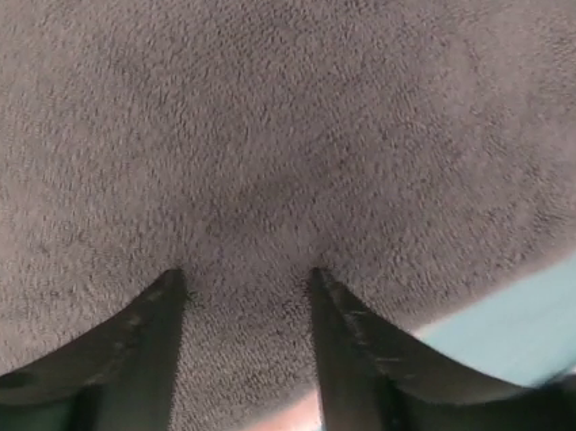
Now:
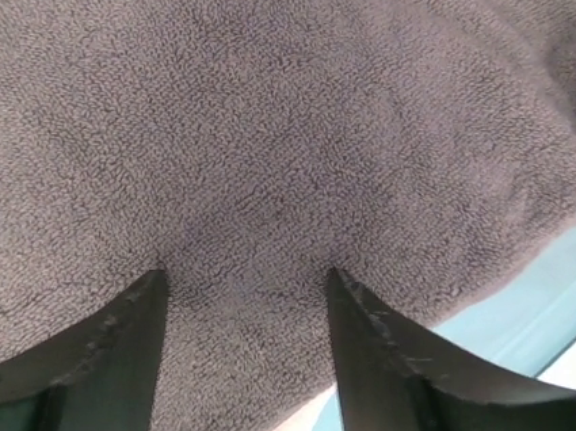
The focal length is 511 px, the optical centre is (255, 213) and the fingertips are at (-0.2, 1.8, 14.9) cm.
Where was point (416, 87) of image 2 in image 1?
[492, 42]
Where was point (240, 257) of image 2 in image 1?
[297, 207]
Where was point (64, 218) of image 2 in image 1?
[117, 153]
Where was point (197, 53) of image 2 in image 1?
out of view
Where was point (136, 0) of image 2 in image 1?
out of view
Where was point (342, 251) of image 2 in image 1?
[404, 207]
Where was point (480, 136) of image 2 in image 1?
[553, 99]
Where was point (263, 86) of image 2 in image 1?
[337, 26]
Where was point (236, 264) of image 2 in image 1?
[292, 215]
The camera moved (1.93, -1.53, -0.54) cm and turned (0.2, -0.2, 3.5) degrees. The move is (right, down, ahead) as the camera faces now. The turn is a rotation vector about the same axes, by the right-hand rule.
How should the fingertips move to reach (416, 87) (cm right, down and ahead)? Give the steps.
In image 1: (492, 42)
Lens distortion: small
With the camera's turn undone = (492, 42) rotated by (-0.2, 0.2, -3.5) degrees = (483, 30)
Shift in x = 483 - 416 = 67 px
Pixels from centre = 483 - 255 = 228 px
Depth = (focal length * move right - pixels from centre * move ahead) / shift = (511 * 1.93 - 228 * (-0.54)) / 67 = (986.23 - (-123.12)) / 67 = 1109.35 / 67 = 16.6 cm
Right of the camera = (x - centre x) * depth / focal length = (416 - 255) * 16.6 / 511 = 5.2 cm
Down from the camera = (y - centre y) * depth / focal length = (87 - 213) * 16.6 / 511 = -4.1 cm
From the fingertips = (right, down, depth) - fingertips = (5.2, -4.1, 16.6) - (-0.2, 1.8, 14.9) = (5.4, -5.9, 1.7) cm
Between the fingers? no
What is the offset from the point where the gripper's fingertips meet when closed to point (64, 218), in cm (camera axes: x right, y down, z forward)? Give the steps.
In image 1: (117, 153)
Lens distortion: small
With the camera's turn undone = (117, 153) rotated by (-0.2, 0.2, -3.5) degrees = (116, 163)
Shift in y = 163 - 218 = -55 px
Pixels from centre = 163 - 213 = -50 px
Depth = (focal length * move down - pixels from centre * move ahead) / shift = (511 * (-1.53) - (-50) * (-0.54)) / (-55) = (-781.83 - 27) / (-55) = -808.83 / (-55) = 14.7 cm
Right of the camera = (x - centre x) * depth / focal length = (64 - 255) * 14.7 / 511 = -5.5 cm
Down from the camera = (y - centre y) * depth / focal length = (218 - 213) * 14.7 / 511 = 0.1 cm
From the fingertips = (right, down, depth) - fingertips = (-5.5, 0.1, 14.7) - (-0.2, 1.8, 14.9) = (-5.3, -1.7, -0.2) cm
Between the fingers? no
